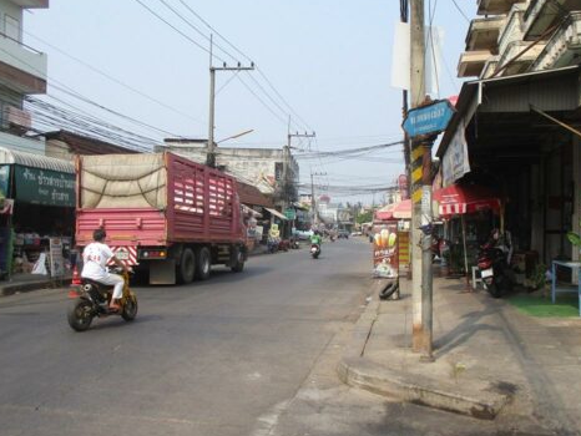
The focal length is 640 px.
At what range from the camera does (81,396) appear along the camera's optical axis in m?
6.09

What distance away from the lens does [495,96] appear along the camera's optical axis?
9.88 meters

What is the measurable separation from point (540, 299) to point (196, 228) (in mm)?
9521

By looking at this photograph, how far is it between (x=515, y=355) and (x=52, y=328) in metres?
6.87

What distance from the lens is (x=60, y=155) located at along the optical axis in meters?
29.7

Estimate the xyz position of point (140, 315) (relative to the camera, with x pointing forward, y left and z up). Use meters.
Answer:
(11.48, 2.68, -1.75)

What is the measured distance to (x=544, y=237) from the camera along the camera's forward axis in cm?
1618

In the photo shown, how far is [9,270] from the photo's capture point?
55.5 feet

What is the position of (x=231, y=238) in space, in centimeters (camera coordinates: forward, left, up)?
(2163, 200, -70)

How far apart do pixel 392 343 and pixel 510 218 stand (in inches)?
491

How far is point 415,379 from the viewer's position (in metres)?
6.30

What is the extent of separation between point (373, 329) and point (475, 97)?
155 inches

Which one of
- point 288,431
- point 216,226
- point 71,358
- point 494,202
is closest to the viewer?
point 288,431

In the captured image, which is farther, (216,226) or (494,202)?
(216,226)

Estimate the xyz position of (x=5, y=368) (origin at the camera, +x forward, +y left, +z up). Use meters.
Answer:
(7.29, 3.21, -1.70)

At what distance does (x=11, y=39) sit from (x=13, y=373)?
24.0 meters

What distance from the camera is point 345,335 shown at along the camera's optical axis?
385 inches

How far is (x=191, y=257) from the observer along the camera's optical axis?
59.1 feet

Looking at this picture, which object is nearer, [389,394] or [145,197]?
[389,394]

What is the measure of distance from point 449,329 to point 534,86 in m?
4.02

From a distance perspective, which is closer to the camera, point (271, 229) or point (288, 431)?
point (288, 431)

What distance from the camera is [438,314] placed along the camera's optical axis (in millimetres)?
11412

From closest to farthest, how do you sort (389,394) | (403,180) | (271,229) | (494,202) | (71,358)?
1. (389,394)
2. (71,358)
3. (494,202)
4. (403,180)
5. (271,229)
